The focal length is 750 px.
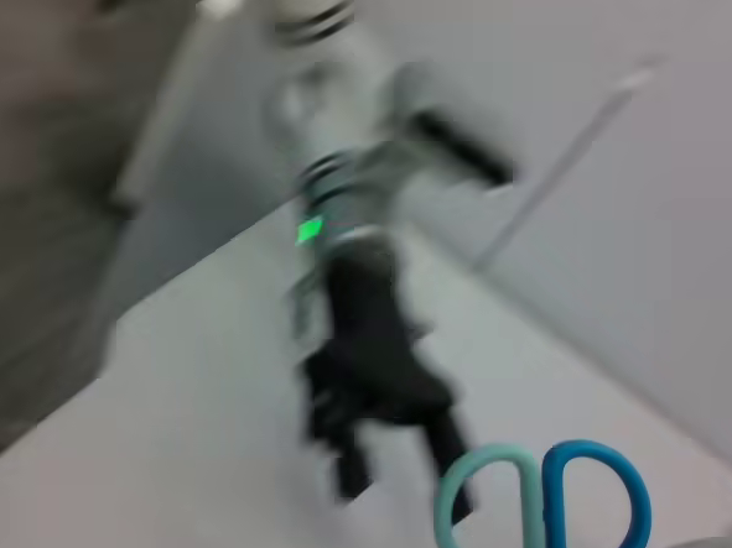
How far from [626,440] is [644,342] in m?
0.145

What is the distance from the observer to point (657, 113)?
0.727 m

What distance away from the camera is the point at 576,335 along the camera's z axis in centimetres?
82.5

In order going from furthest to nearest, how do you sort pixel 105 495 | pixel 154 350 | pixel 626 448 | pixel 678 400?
1. pixel 678 400
2. pixel 626 448
3. pixel 154 350
4. pixel 105 495

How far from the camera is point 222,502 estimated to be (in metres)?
0.420

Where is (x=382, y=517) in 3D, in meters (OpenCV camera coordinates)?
(0.010, 0.154, 0.475)

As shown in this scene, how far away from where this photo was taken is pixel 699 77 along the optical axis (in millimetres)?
702

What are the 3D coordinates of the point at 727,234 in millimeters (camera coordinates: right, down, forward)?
(354, -39, 744)

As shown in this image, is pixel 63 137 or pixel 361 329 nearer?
pixel 361 329

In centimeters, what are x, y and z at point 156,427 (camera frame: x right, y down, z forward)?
(-12.1, 8.9, 43.3)

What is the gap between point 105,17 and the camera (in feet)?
6.789

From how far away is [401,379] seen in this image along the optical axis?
38.5cm

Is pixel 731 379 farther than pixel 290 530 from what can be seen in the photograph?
Yes

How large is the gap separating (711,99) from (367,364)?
499 millimetres

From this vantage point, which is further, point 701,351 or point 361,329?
point 701,351

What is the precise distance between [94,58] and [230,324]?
163.2cm

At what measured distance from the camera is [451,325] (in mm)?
695

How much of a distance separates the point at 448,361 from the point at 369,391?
275 mm

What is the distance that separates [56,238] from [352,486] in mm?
1235

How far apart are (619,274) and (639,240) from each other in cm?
4.2

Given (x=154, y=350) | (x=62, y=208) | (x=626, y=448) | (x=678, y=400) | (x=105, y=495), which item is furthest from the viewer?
(x=62, y=208)

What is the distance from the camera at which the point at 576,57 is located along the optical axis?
0.737 meters

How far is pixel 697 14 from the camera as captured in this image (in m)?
0.683
